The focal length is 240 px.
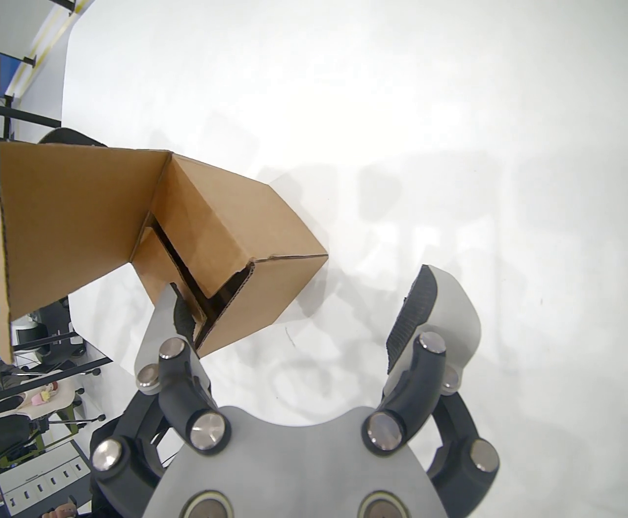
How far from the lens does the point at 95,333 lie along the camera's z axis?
39.3 centimetres

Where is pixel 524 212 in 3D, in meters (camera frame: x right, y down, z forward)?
(0.110, -0.024, 0.118)

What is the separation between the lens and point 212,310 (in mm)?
125

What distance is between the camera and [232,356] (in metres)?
0.232

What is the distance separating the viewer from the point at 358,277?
0.541ft

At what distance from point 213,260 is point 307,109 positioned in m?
0.133

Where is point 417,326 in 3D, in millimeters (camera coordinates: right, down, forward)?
(37, 24, 83)

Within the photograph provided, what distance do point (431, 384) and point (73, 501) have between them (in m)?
2.563

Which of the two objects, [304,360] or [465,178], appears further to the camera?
[304,360]

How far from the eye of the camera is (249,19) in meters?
0.189

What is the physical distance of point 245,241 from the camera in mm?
111

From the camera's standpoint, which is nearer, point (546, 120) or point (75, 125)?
point (546, 120)

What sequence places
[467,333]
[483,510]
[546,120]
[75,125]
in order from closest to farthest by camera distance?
[467,333] → [546,120] → [483,510] → [75,125]

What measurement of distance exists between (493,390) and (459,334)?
0.087 m

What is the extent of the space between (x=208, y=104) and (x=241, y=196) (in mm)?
150

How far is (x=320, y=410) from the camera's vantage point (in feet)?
0.618

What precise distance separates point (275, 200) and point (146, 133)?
22.0 cm

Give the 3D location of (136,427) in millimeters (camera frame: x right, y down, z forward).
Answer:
(-54, 53, 71)

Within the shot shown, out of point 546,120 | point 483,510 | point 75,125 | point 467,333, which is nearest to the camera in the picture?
point 467,333

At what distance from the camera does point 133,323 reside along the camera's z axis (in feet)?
1.064

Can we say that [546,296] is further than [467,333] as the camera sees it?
Yes

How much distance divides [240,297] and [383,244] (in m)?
0.094

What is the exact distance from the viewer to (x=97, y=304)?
37.9cm
